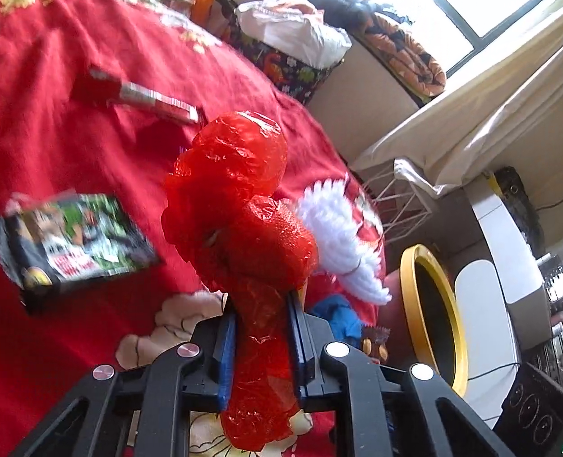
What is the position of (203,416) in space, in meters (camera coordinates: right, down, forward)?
(-0.039, 0.098, 0.117)

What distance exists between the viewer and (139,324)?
0.393ft

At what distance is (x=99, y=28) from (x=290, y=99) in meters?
0.274

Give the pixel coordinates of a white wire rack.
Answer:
(399,198)

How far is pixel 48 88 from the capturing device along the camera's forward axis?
12.2cm

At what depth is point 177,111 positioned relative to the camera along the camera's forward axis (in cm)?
17.9

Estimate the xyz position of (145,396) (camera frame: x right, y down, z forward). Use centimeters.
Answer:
(-3.2, 4.1, 5.2)

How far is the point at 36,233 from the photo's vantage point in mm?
80

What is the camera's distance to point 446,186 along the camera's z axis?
112.6 centimetres

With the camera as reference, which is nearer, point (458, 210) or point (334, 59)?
point (334, 59)

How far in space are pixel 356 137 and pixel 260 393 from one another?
5.009ft

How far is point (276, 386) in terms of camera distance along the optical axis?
3.57 inches

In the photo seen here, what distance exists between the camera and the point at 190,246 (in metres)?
0.104

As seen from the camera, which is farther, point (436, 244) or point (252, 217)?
point (436, 244)

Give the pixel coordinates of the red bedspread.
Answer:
(11, 126)

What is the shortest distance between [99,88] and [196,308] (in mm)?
157

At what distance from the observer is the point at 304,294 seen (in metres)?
0.112

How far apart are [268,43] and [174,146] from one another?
94.7 centimetres

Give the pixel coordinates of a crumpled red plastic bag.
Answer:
(242, 225)

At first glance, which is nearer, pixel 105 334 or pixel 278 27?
pixel 105 334
